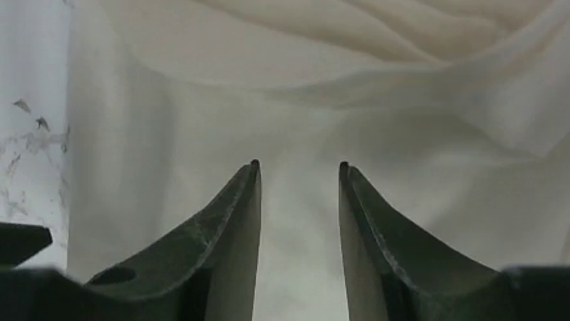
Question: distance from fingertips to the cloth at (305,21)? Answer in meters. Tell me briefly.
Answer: Around 0.059 m, I'd say.

